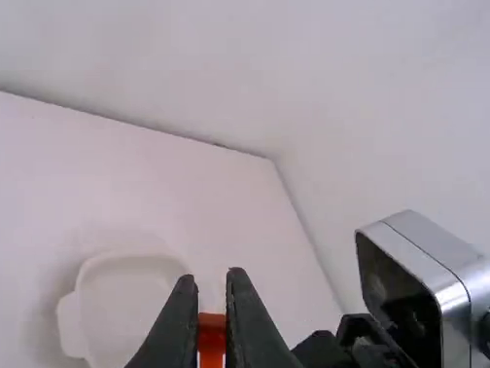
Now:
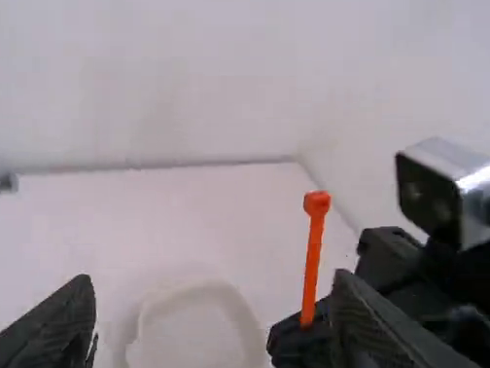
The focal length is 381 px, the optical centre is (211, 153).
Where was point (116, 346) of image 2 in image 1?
[47, 295]
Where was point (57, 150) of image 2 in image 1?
[30, 75]
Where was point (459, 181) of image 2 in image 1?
moved
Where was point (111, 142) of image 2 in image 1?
[90, 84]
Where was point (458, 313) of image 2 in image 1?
moved
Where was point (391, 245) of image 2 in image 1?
moved
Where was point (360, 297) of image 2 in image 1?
on the gripper
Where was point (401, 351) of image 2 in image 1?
on the gripper
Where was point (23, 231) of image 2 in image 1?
out of view
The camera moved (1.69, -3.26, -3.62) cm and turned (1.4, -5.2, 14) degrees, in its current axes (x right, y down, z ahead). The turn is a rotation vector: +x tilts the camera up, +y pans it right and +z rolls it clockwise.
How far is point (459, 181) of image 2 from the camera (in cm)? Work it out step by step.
Same point in image 1: it moved, so can't triangulate
Estimated depth ~ 14.9 cm
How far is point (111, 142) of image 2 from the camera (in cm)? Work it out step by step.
Same point in image 1: (90, 84)
Lens distortion: small
Without the rotation = (90, 84) rotated by (-1.4, 5.2, -14) degrees = (116, 121)
Disparity in y = 121 - 142 = -21 px
Pixels from centre = 121 - 153 = -32 px
Depth = (focal length * move down - pixels from centre * move ahead) / disparity = (381 * (-3.26) - (-32) * (-3.62)) / (-21) = (-1242.06 - 115.84) / (-21) = -1357.9 / (-21) = 64.7 cm
